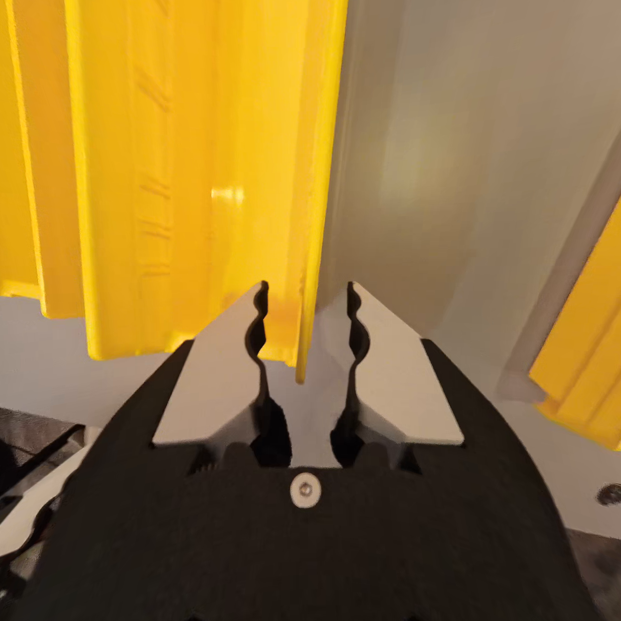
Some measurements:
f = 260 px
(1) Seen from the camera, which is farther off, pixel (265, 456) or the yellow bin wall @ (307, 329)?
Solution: pixel (265, 456)
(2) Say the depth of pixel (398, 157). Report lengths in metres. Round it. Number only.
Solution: 0.23
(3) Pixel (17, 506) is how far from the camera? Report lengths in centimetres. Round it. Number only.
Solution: 22
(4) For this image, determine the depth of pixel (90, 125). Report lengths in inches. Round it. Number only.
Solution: 4
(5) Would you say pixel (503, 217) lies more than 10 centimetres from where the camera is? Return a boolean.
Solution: true
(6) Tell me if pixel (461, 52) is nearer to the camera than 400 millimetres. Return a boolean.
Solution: true
